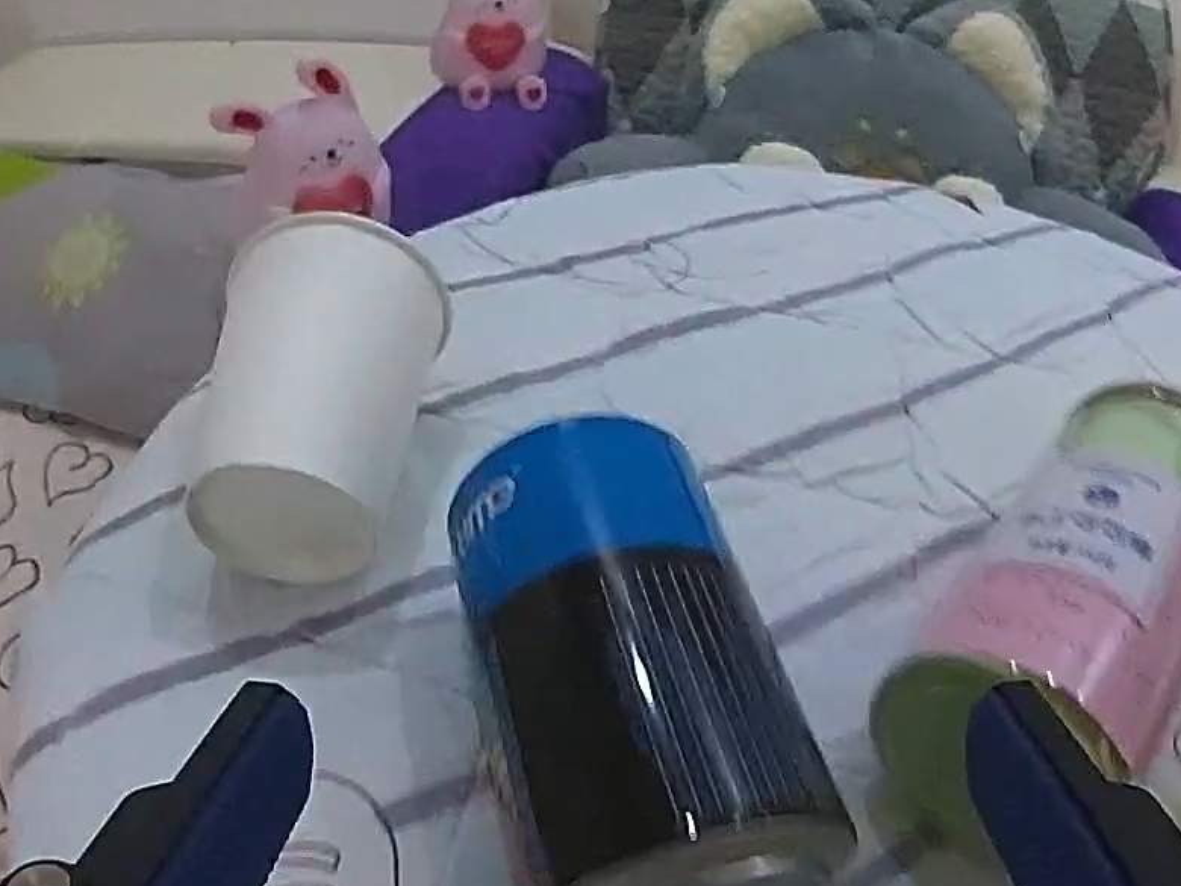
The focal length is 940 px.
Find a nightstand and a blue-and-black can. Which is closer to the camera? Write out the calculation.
Nightstand: pixel (152, 94), depth ≈ 116.2 cm
Blue-and-black can: pixel (636, 670), depth ≈ 16.6 cm
Depths: 16.6 < 116.2
Closer: blue-and-black can
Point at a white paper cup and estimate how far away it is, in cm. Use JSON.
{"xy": [311, 412], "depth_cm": 22.6}
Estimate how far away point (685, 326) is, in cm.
35.3
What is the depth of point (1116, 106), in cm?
91.6
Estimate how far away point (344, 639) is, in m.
0.235
